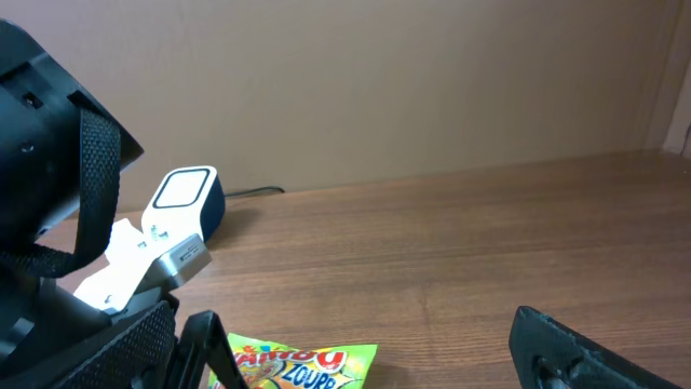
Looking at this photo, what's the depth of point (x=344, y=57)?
Approximately 54.8cm.
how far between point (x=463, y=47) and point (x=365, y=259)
roughly 36.4cm
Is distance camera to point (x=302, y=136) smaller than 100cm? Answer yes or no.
Yes
